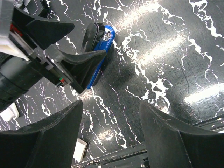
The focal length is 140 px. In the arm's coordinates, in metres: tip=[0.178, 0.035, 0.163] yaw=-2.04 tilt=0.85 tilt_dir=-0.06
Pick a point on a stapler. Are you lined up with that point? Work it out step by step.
Stapler: pixel (100, 34)
Where the gripper would land if lowered vertically: (141, 88)
Gap right in the picture ≈ -0.070 m
Gap up in the picture ≈ 0.105 m
Picture right, in the arm's axes = (cos(yaw), sin(yaw)) = (cos(-2.04), sin(-2.04)) = (-0.452, -0.892)
Picture up, in the arm's axes = (-sin(yaw), cos(yaw)) = (0.892, -0.452)
Move = gap right × picture right + gap up × picture up = -0.070 × (-0.452, -0.892) + 0.105 × (0.892, -0.452) = (0.125, 0.015) m
New position = tip + move = (0.178, 0.035) + (0.125, 0.015) = (0.303, 0.050) m
Length of the move = √(0.125² + 0.015²) = 0.126 m
Lined up (within 0.02 m)? 0.126 ≥ 0.02, so no
